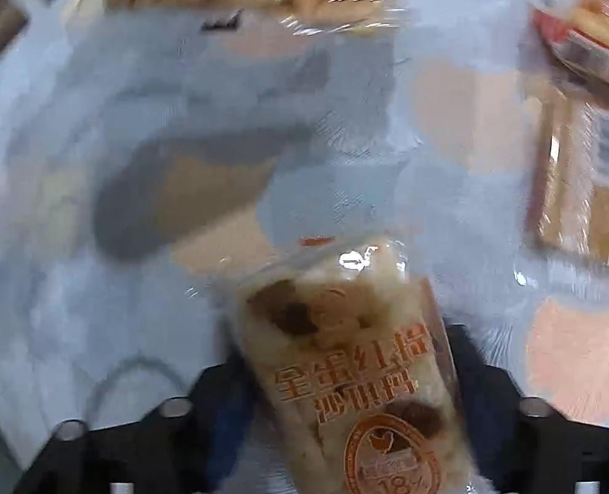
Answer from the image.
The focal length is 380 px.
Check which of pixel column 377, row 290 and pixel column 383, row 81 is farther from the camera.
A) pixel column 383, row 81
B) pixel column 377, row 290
A
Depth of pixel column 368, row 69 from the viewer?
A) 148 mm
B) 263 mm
A
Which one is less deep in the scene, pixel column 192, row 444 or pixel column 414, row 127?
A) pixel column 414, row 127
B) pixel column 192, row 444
B
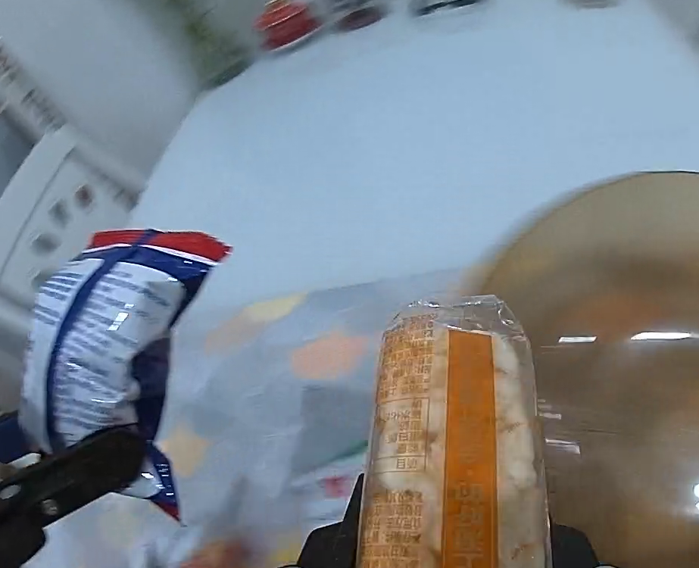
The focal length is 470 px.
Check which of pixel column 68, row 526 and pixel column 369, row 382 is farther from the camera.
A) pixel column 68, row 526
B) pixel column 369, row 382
A
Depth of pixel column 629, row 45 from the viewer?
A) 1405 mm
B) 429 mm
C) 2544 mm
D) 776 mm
B
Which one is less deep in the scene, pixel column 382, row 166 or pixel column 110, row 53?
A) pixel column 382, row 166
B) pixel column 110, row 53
A
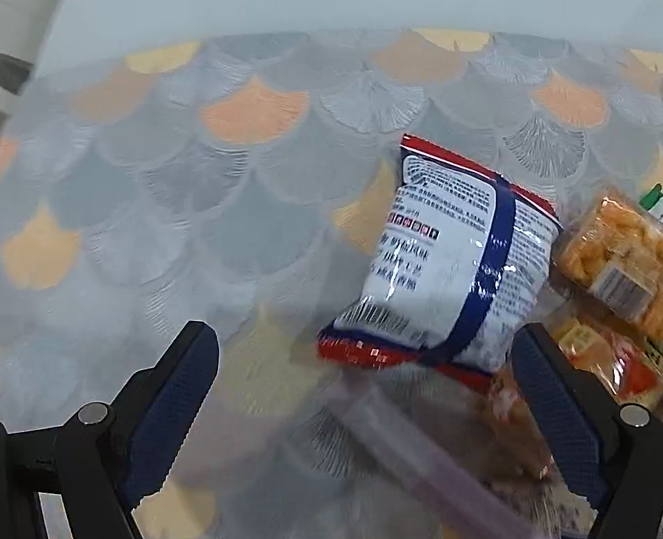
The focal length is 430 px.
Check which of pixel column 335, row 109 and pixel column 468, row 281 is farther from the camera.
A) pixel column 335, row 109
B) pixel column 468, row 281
A
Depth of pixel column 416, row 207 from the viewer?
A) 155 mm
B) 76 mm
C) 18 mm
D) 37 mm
A
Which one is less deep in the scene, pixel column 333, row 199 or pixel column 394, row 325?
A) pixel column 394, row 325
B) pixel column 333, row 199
A
